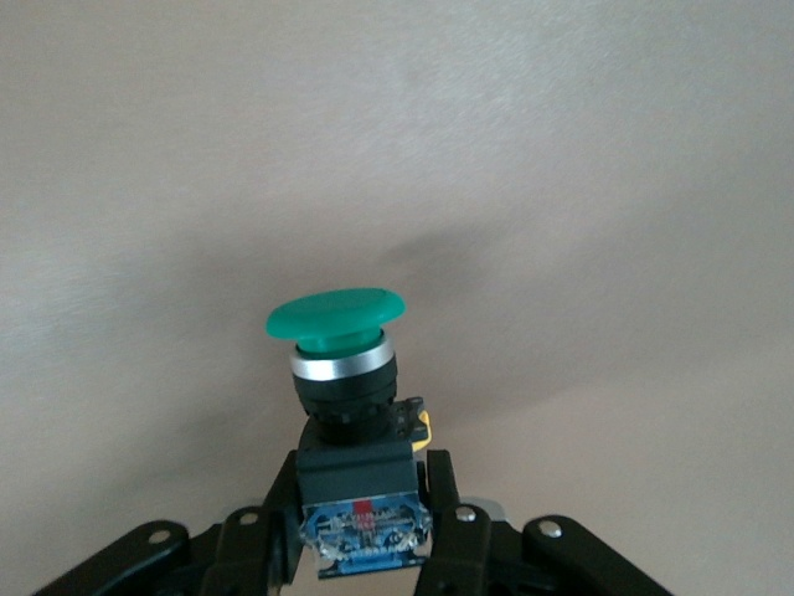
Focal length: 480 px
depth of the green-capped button 0.126 m
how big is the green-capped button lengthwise 0.036 m
